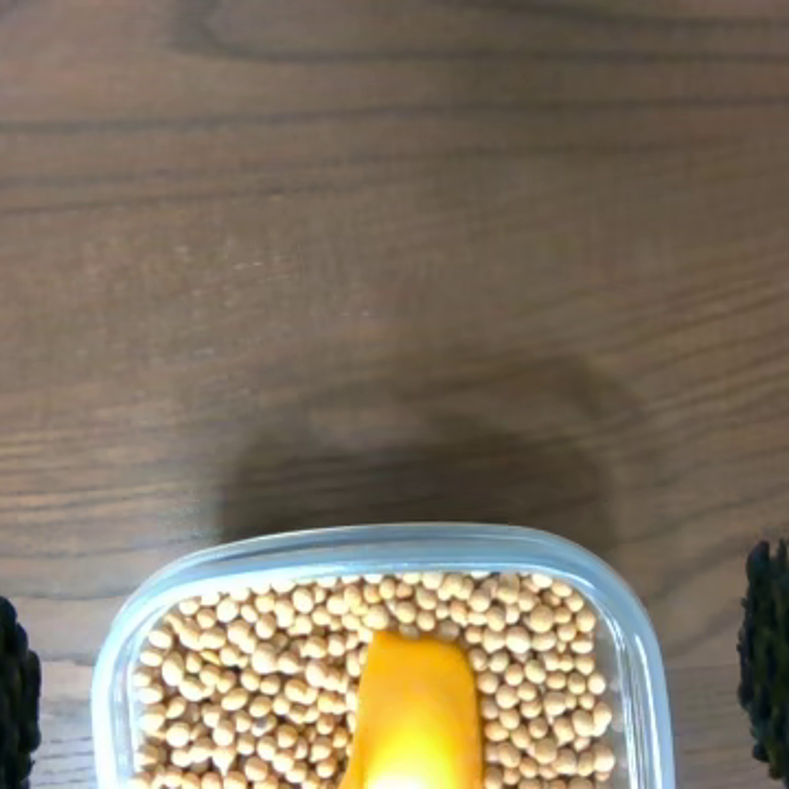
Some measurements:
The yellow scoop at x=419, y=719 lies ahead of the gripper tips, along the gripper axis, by 6 cm.
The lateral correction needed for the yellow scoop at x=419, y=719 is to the right.
